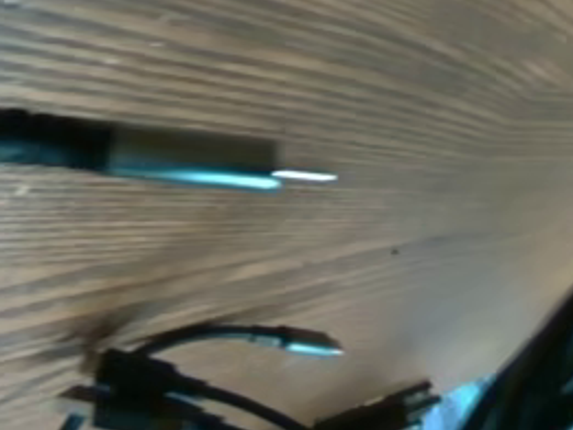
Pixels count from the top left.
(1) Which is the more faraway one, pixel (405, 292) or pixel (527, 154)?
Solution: pixel (405, 292)
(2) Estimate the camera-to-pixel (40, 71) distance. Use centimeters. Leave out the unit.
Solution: 14.2
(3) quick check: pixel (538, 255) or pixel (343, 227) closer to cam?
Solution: pixel (343, 227)
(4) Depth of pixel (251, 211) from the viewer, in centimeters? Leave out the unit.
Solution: 21.9
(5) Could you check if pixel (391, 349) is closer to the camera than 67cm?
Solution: yes
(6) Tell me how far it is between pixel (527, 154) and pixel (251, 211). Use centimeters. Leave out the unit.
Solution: 13.7
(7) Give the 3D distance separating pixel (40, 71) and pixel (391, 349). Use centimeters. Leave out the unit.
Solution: 32.7
